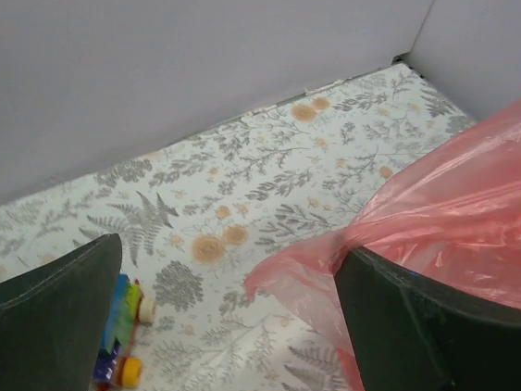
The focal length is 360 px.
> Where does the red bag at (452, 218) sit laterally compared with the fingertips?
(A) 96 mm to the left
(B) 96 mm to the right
B
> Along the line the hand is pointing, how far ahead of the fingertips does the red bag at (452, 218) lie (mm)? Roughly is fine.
11 mm
